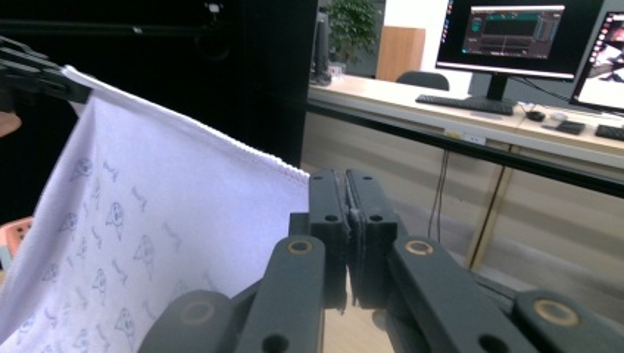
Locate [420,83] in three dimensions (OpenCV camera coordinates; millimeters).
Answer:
(793, -679, 2329)

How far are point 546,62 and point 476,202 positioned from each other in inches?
27.15

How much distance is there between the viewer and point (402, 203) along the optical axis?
168.2 centimetres

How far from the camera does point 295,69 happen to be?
4.847 feet

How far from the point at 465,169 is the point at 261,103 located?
1.020 metres

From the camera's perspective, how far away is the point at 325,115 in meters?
1.525

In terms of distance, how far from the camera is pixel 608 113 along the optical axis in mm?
1424

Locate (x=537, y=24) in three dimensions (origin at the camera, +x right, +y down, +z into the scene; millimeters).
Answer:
(987, -663, 1384)

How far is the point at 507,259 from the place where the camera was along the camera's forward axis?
157.8cm

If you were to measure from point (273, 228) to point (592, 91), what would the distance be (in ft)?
5.524

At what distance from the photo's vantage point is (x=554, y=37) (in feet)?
4.469

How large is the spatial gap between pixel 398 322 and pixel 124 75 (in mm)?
1432

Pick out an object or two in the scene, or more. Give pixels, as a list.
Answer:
- cloth (147, 227)

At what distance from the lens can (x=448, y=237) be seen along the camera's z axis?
5.231 feet

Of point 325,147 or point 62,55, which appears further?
point 325,147

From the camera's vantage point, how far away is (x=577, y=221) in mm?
1232

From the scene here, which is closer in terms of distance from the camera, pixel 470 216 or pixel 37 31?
pixel 37 31

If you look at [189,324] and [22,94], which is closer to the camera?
[189,324]
